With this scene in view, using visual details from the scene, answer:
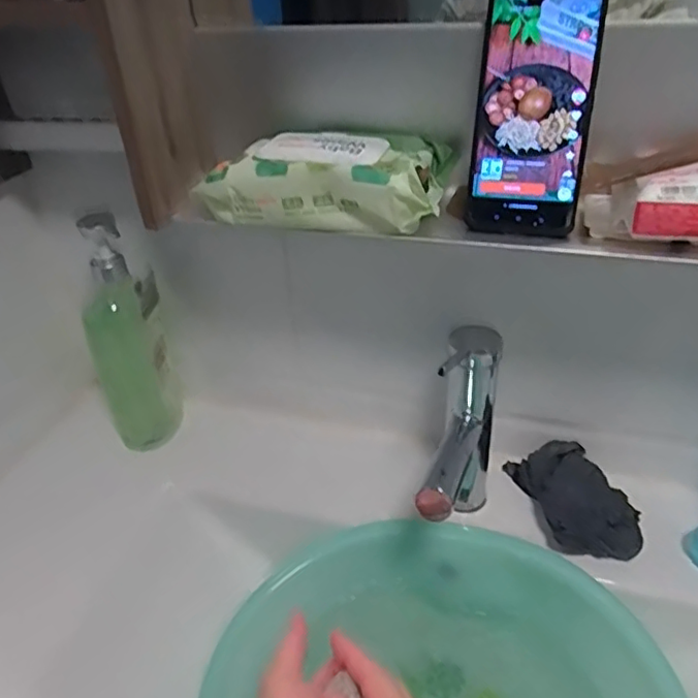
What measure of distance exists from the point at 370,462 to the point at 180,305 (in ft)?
0.96

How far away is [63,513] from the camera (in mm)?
682

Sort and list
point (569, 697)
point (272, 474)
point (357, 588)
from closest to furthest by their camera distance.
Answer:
point (569, 697) → point (357, 588) → point (272, 474)

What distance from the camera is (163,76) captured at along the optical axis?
1.672 ft

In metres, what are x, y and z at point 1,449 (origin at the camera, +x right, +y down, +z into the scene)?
(-0.393, 0.114, 0.704)

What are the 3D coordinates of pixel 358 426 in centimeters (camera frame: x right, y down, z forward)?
(1.1, 9.1, 72.6)

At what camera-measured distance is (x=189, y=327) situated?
73.8cm

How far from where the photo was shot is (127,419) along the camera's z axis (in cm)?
74.3

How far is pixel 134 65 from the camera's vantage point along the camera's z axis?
0.47m

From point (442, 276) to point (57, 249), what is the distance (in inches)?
17.63

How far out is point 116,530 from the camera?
0.68 m

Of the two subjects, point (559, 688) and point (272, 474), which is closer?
point (559, 688)

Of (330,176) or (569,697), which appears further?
(569,697)

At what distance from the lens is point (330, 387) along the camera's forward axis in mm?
723

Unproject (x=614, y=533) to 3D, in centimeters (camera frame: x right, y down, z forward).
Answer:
(24.0, 16.7, 56.3)

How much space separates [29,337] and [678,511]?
28.92 inches

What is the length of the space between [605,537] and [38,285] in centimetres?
65.9

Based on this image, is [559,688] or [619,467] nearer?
[559,688]

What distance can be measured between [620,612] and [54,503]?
585mm

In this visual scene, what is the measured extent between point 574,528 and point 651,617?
152 millimetres

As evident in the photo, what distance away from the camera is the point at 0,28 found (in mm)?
513

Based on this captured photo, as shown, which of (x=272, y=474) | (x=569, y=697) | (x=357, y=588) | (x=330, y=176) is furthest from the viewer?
(x=272, y=474)

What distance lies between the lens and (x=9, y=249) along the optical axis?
69.2cm
